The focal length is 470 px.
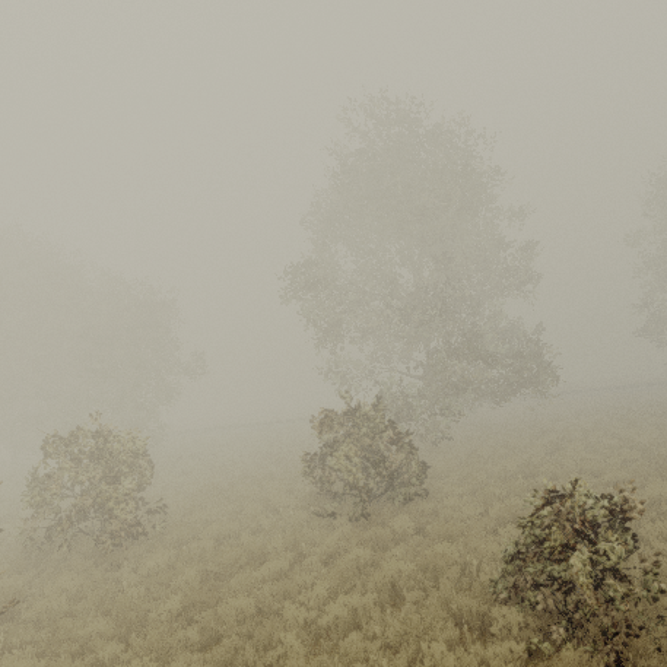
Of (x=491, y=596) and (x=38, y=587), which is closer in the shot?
(x=491, y=596)

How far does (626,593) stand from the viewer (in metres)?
5.98

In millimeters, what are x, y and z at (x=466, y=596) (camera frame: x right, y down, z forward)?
(2173, 4255, 7417)

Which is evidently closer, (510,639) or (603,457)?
(510,639)

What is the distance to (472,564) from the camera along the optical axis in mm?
9137

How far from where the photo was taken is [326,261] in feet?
81.1

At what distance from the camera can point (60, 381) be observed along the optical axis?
34.7m

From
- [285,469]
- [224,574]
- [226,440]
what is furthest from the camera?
[226,440]

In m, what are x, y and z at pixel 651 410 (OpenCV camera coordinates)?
(18.27, 4.43, 25.59)

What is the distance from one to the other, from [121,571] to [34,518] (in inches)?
139

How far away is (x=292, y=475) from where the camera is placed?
1992cm

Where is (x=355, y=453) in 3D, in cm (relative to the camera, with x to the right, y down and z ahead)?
(64, 324, 1259)

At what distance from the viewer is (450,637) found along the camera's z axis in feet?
21.7

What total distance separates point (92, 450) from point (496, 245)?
21.2 m

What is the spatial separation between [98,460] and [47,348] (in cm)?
2545

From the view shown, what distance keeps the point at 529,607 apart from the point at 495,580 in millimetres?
600

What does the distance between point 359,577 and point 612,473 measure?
28.2 feet

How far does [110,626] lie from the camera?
8108 mm

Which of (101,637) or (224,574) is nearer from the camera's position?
(101,637)

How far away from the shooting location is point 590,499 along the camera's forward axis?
21.7ft

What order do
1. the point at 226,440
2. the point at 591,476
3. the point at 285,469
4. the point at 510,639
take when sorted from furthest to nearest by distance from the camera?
the point at 226,440
the point at 285,469
the point at 591,476
the point at 510,639

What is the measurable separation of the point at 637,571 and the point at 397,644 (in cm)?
393
